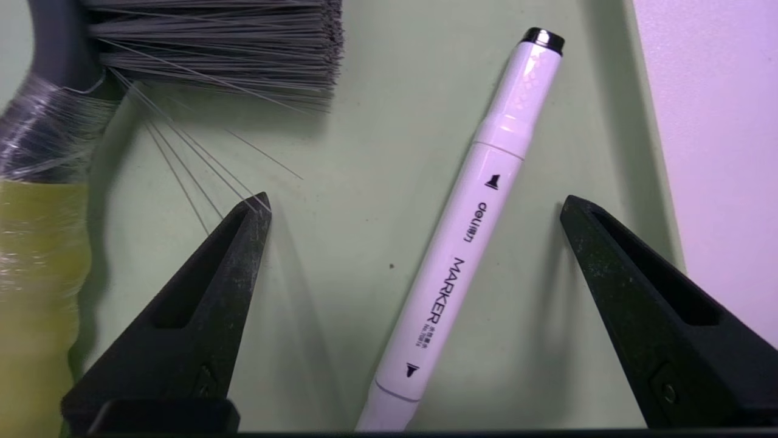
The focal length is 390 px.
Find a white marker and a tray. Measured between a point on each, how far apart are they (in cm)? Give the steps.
White marker: pixel (501, 142), depth ≈ 11.1 cm
Tray: pixel (527, 375), depth ≈ 13.4 cm
Offset in the image plane ≈ 7.7 cm
Depth offset = 13.4 - 11.1 = 2.3 cm
Distance = √(offset in the image plane² + depth offset²) = √(7.7² + 2.3²) = 8.0 cm
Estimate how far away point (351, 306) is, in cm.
13.4
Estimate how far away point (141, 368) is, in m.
0.065
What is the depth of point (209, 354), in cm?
7.7
